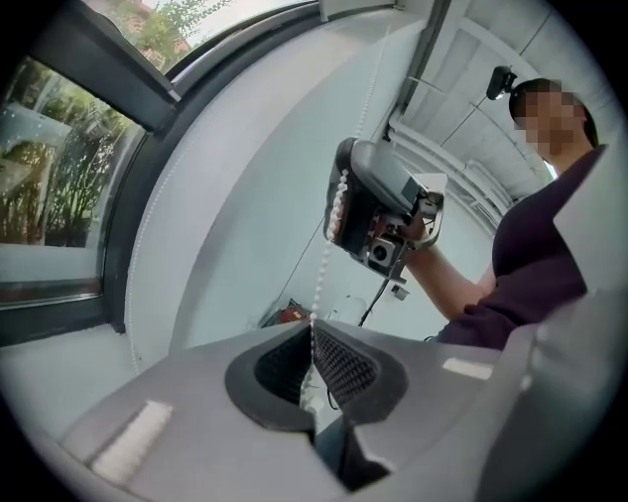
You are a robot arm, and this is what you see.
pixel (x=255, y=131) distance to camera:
18.4 centimeters
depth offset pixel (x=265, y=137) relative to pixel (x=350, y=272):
-135.0 centimeters
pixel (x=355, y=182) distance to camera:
10.3 centimeters
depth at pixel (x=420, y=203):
14.9 centimeters
